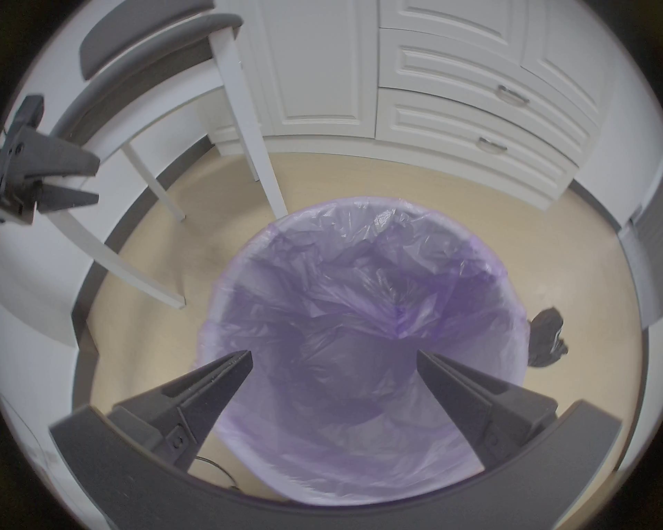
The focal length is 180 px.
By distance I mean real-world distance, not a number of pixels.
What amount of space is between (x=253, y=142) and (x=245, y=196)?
413mm

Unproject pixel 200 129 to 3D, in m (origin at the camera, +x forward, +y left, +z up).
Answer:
(0.741, 0.771, 0.800)

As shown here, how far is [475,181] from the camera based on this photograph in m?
0.533

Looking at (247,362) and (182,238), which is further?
(182,238)

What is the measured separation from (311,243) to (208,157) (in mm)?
1126

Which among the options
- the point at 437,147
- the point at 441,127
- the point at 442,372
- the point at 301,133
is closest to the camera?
the point at 442,372

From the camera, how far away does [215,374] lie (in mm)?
59

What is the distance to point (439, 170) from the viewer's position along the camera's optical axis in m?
0.565

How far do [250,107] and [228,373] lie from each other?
277 millimetres

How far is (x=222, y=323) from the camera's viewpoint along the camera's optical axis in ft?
0.417

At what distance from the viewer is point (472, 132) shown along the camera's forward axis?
1.280 ft

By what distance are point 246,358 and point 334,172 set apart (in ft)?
2.081

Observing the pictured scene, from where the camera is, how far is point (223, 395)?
0.198 feet

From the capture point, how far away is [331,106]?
0.478 m

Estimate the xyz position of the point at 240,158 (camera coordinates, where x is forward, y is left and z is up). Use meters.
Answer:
(0.734, 0.440, 0.522)

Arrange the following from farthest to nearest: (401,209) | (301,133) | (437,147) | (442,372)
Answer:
(301,133) > (437,147) > (401,209) > (442,372)

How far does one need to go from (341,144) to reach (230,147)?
57.3 centimetres

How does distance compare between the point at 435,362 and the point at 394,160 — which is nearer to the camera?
the point at 435,362

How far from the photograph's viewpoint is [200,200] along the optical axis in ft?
1.946

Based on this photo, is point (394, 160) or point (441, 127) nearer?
point (441, 127)

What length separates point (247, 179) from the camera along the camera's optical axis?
0.621 meters

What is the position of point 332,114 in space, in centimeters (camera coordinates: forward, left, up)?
(50.5, -0.6, 52.0)

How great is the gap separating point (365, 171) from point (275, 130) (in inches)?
16.09
